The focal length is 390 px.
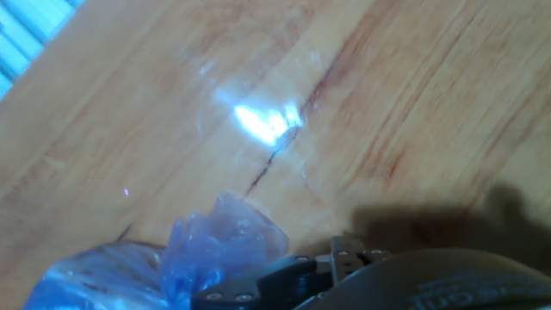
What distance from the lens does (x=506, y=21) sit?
1.089 ft

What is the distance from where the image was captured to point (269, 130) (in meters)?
0.34

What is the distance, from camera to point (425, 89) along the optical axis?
1.100 feet

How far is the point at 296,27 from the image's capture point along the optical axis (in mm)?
341

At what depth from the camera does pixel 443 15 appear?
0.33 m

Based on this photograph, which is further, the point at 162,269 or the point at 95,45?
the point at 95,45

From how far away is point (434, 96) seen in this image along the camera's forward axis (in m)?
0.34

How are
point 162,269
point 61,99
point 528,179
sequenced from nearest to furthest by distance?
1. point 162,269
2. point 528,179
3. point 61,99

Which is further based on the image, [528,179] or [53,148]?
[53,148]

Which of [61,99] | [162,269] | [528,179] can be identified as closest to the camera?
[162,269]

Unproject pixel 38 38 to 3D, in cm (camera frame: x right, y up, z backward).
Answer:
(-22.1, 10.8, -35.5)

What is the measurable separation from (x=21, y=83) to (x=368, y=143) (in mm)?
318

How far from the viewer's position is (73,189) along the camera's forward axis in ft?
1.16

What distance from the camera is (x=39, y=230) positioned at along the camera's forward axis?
355 mm

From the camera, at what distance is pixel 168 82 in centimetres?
34.7

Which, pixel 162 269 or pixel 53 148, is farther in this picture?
pixel 53 148

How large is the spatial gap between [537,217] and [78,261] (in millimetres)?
368

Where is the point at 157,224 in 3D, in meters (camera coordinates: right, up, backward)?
(-0.110, -0.060, -0.349)

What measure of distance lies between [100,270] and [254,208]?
12.8cm

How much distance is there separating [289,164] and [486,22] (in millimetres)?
207

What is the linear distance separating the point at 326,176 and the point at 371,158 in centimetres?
4.2

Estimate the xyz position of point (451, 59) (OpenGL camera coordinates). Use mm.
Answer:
(146, 83, -334)

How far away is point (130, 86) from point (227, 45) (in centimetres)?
9.5
